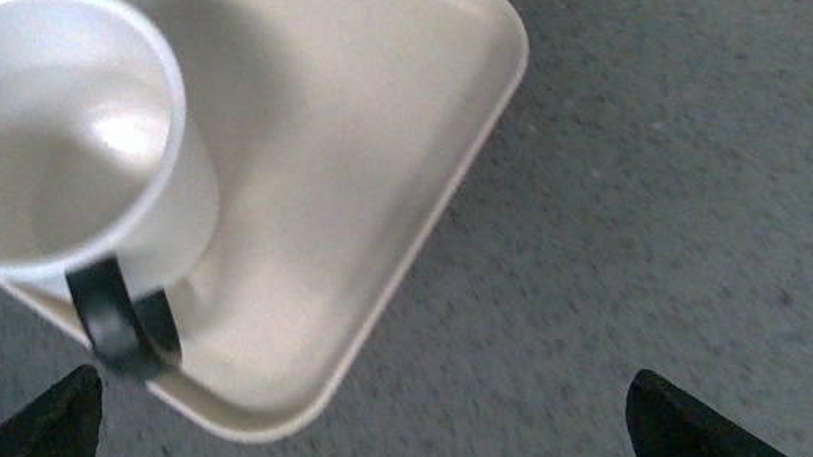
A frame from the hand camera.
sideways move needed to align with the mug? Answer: 12.3 cm left
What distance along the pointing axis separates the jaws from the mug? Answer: 17.4 cm
